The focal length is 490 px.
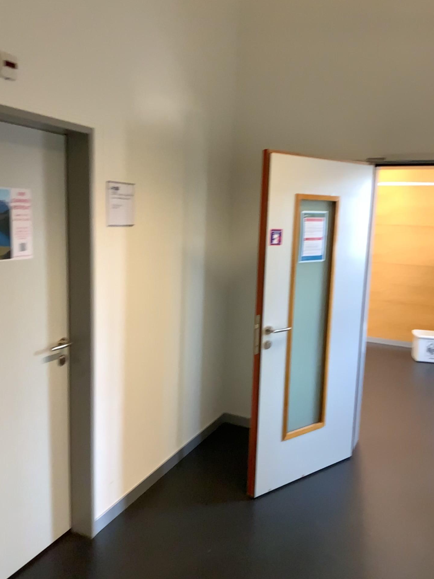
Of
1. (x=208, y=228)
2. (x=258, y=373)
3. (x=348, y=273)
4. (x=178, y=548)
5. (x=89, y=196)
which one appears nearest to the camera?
(x=89, y=196)

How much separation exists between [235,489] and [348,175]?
80.3 inches

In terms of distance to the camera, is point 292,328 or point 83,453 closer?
point 83,453

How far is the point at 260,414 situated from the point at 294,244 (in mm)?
1013

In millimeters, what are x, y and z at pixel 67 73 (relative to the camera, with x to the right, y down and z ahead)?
(-626, -902, 2017)

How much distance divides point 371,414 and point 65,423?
2728mm

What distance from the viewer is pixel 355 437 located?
352cm

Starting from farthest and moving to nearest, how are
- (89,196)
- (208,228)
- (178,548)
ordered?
1. (208,228)
2. (178,548)
3. (89,196)

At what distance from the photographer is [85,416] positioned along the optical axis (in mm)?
2435

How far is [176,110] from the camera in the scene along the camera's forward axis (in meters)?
2.84

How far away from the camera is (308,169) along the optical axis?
9.10ft

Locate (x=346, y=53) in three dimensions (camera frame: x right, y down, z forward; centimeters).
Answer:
(85, -155, 316)

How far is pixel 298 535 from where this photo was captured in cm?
255

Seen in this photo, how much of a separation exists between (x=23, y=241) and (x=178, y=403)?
1.62 m

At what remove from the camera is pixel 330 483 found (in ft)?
10.1

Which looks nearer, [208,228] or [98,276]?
[98,276]

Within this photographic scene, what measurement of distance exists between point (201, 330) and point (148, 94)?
1.61m

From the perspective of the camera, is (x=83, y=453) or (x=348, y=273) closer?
(x=83, y=453)

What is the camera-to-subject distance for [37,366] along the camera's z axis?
2.23 meters

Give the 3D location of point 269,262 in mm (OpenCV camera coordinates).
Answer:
(289, -150, 2677)

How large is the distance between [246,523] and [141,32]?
264 centimetres

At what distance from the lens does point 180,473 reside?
3.10 metres

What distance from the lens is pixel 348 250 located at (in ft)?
10.1
